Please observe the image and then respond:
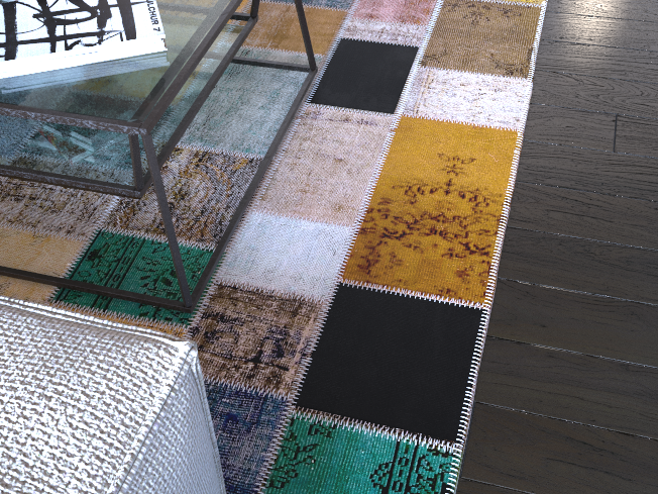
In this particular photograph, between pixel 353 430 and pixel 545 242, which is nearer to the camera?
pixel 353 430

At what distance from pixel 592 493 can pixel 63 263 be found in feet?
3.53

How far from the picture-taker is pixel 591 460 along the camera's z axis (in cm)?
145

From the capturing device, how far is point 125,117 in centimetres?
146

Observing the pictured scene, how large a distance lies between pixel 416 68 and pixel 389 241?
2.12ft

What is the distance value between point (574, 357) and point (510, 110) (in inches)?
28.9

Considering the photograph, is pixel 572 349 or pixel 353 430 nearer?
pixel 353 430

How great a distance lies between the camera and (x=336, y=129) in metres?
2.09

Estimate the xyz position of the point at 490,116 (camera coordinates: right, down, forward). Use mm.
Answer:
(380, -307, 2108)

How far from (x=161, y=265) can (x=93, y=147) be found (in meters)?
0.27

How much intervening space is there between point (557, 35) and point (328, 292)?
1.11 meters

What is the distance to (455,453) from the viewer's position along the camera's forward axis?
145cm

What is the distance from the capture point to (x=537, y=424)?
1.50 meters

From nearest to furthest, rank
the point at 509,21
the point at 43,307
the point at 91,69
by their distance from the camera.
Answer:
1. the point at 43,307
2. the point at 91,69
3. the point at 509,21

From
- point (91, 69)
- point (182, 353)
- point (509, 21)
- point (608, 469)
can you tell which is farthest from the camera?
point (509, 21)

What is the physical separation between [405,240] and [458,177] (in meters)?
0.24

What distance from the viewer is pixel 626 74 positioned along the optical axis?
7.33ft

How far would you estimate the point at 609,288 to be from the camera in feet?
5.63

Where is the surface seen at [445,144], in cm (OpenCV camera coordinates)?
(26, -23, 203)

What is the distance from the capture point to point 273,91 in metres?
2.21

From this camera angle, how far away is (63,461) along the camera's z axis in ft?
2.32

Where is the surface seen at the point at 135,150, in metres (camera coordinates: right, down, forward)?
(-0.33, -0.17, 1.53)
